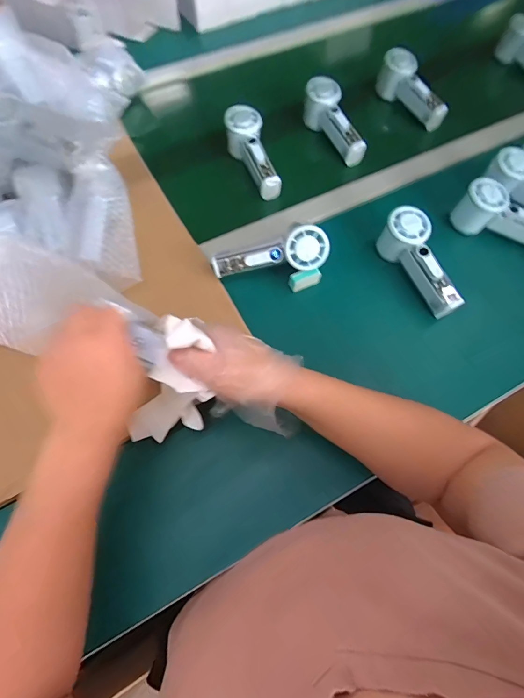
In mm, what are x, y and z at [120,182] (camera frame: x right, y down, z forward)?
(-195, -230, 496)

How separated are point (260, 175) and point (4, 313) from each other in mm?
401

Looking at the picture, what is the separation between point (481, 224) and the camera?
0.536 m

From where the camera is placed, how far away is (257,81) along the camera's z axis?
0.948 meters

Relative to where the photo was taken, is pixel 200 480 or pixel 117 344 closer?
pixel 117 344

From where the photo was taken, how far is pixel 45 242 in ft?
1.540

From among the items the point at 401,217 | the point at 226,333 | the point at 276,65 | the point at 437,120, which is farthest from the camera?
the point at 276,65

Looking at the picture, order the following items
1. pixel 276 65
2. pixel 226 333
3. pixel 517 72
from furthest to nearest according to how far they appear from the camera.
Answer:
pixel 276 65, pixel 517 72, pixel 226 333

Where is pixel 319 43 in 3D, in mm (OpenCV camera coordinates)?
(145, -765, 901)

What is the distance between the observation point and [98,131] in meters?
0.503

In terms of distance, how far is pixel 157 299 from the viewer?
0.457m

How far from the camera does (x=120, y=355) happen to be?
1.024 feet

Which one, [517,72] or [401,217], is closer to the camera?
[401,217]

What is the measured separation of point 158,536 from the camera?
1.219ft

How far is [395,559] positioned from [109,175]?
54.4 cm

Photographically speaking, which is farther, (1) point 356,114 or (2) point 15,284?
(1) point 356,114

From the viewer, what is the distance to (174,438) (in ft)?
1.323

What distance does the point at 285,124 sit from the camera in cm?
101.8

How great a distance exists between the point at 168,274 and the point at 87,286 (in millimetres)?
121

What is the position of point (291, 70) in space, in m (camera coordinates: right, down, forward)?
(0.077, -0.719, 0.927)

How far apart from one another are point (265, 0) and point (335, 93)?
407 mm

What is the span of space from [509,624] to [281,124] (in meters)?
1.142

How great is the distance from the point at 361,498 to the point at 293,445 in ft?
0.444
